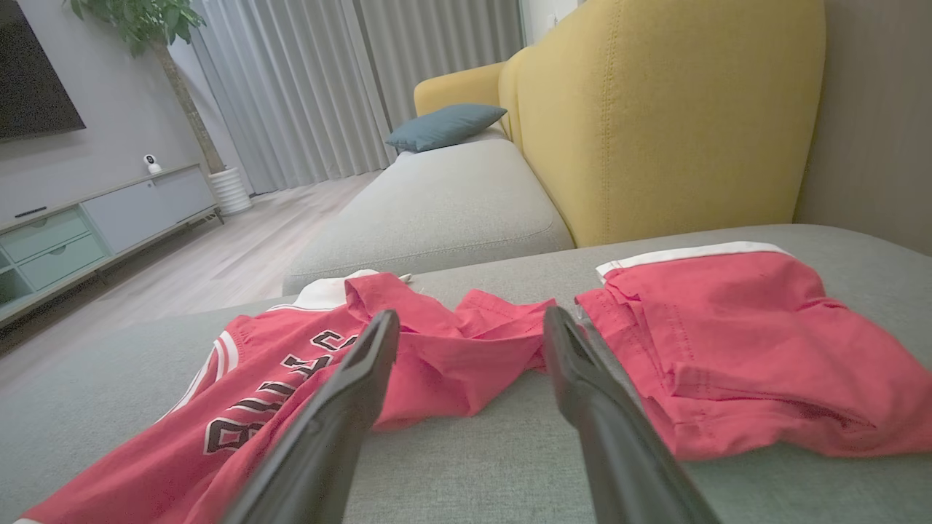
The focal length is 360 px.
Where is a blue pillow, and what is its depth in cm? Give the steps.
Position in the image: (438, 129)
Endpoints: (394, 146), (499, 107)
Size in the image = √((499 − 394)² + (146 − 107)²) = 112 px
True size ≈ 54.3 cm
Distance = focal length × true size / size in the image = 360 × 54.3 / 112 = 174.5 cm
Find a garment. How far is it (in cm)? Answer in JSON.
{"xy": [761, 366], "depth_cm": 18.0}
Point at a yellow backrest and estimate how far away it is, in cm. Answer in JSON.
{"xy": [661, 102], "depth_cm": 44.5}
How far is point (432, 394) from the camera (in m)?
0.227
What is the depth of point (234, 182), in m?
3.098
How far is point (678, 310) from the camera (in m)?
0.213
